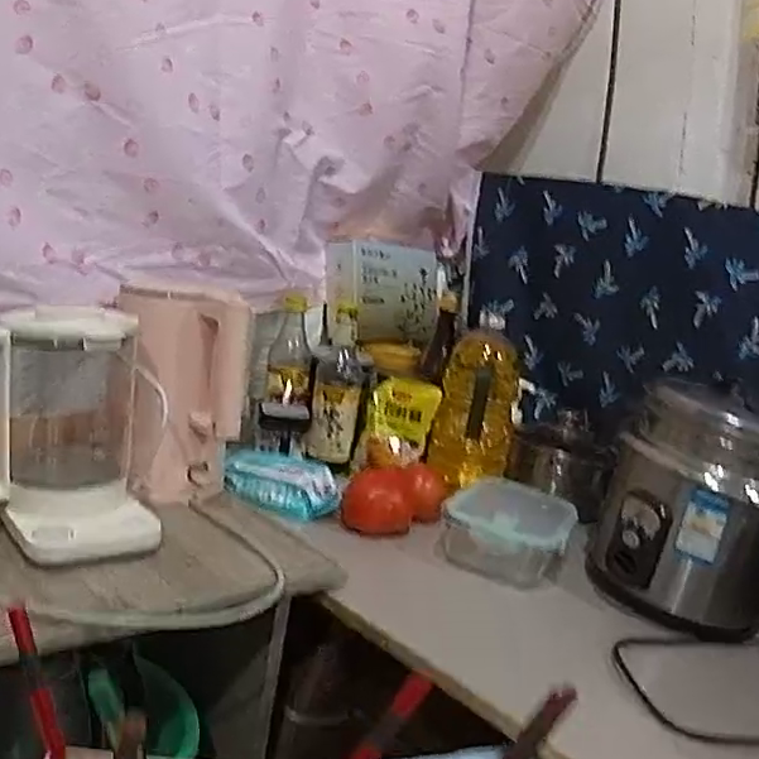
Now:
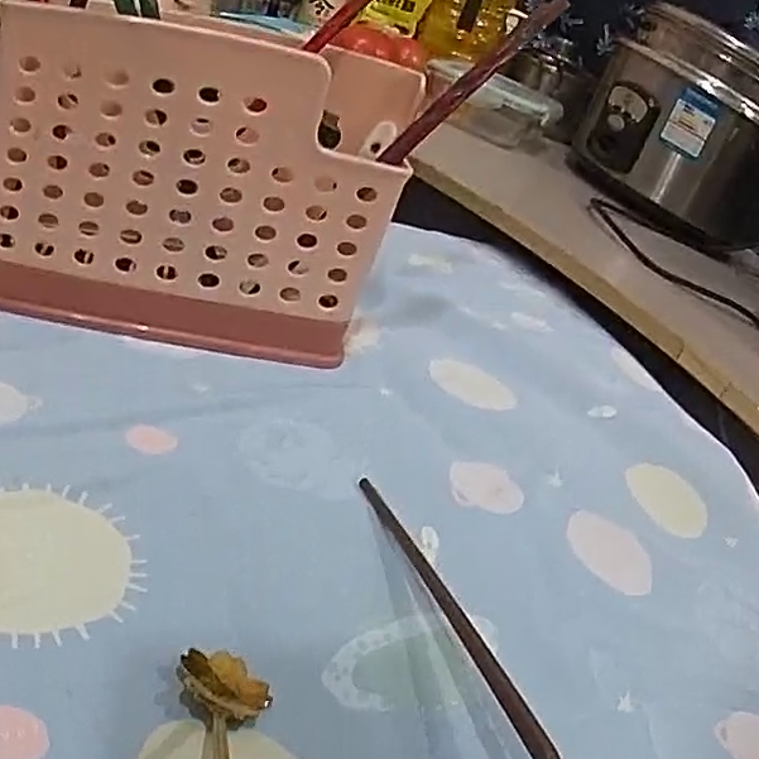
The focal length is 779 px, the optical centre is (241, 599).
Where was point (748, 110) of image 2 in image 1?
[755, 495]
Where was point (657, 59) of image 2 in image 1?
[663, 461]
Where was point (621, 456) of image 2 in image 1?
out of view
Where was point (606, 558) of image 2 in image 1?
out of view
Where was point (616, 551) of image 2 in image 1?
out of view
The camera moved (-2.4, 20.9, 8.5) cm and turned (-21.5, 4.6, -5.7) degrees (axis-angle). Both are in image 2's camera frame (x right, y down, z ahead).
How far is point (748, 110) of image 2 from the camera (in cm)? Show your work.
In image 1: (755, 495)
Lens distortion: too large to triangulate
Depth by eye: about 57.9 cm
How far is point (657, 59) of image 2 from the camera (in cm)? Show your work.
In image 1: (663, 461)
Lens distortion: too large to triangulate
Depth by eye: about 60.5 cm
